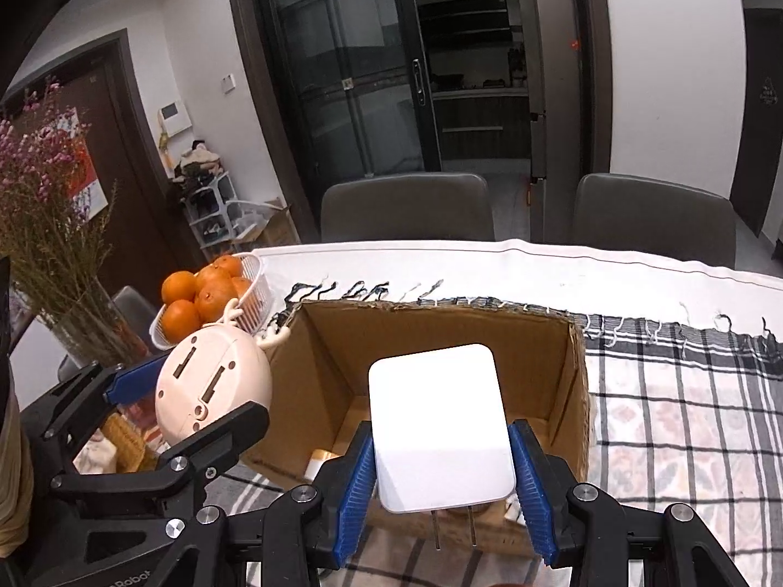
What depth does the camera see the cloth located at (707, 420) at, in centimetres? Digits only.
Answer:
29.5
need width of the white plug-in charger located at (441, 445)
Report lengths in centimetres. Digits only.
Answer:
4.3
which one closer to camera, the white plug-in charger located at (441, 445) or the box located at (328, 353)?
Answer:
white plug-in charger
